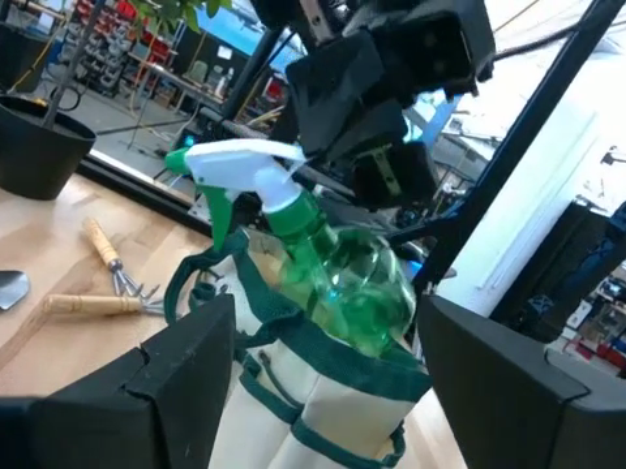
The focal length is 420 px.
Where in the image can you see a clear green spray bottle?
[355,285]

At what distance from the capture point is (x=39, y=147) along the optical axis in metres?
0.464

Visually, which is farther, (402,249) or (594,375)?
(402,249)

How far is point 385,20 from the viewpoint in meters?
0.238

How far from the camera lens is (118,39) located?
3.978m

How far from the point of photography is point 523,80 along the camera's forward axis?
420.1 centimetres

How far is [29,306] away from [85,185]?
0.305 metres

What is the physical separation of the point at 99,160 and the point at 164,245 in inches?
8.66

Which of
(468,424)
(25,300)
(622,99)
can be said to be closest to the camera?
(468,424)

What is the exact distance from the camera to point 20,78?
10.487 ft

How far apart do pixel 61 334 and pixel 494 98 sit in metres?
4.779

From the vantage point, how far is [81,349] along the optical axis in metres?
0.320

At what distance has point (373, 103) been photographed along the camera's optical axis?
0.243 meters

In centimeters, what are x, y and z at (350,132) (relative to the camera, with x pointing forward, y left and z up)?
(23.3, -2.0, 5.6)

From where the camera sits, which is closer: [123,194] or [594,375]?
[594,375]

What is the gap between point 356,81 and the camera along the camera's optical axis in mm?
227

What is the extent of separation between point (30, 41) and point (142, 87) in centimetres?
116.9

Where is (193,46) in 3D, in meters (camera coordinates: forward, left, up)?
(4.017, 1.155, 1.820)
